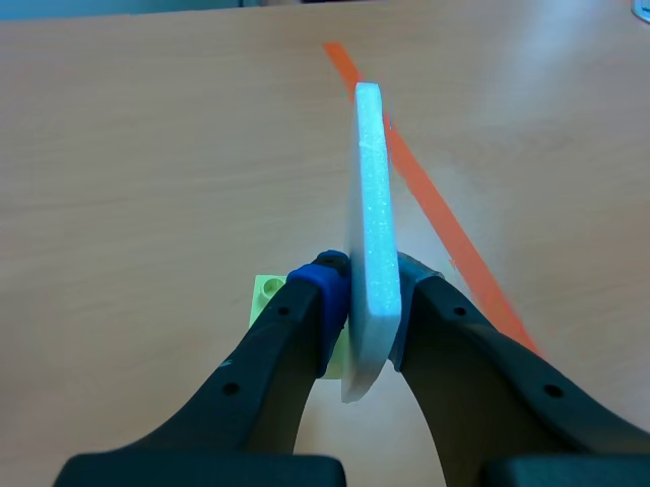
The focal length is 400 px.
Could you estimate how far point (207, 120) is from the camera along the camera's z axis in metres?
0.334

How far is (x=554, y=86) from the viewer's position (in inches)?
16.25

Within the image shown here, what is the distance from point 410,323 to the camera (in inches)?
4.09

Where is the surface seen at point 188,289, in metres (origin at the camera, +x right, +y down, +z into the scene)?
(-0.084, 0.023, 0.240)

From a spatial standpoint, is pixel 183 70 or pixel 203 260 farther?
pixel 183 70

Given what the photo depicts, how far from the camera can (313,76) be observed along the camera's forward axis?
385 mm

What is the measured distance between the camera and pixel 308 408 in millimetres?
205

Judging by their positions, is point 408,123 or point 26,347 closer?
point 26,347

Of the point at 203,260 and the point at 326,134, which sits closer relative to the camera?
the point at 203,260

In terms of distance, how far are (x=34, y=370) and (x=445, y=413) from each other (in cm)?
21.6

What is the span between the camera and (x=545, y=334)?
24.0 centimetres

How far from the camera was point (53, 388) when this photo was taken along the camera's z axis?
0.662 feet

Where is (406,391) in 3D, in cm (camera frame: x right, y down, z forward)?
(4.2, 7.5, 21.4)

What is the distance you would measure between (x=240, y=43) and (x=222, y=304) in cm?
30.4

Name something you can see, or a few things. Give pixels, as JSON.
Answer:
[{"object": "small light-green brick", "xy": [266, 293]}]

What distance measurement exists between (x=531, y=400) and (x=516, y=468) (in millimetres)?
16

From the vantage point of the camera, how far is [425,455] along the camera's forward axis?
0.643ft

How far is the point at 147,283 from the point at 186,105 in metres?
0.180
